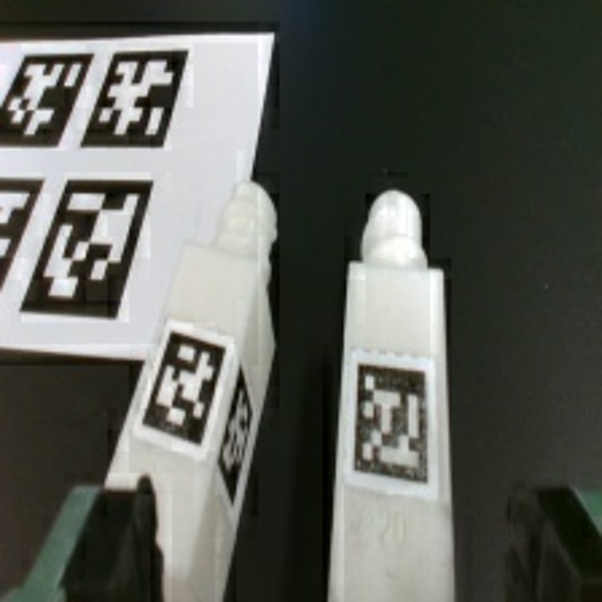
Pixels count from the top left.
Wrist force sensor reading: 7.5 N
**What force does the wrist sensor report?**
7.5 N

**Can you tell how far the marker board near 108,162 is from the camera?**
21.9 cm.

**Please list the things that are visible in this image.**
Two white tools with marker labels, a sheet of printed markers, gripper fingertips, a dark surface

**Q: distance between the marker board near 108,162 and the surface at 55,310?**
5.4 cm.

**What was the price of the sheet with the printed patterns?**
The price of the sheet cannot be determined from the photo.

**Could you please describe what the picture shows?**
Two white, block-like objects with rounded, ridged tips and black-and-white square markers extend over a dark surface, beside a white sheet printed with similar markers, while parts of a gripper appear at the lower edges.

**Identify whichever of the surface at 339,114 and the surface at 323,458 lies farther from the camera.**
The surface at 339,114.

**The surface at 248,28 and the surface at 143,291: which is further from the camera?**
The surface at 248,28.

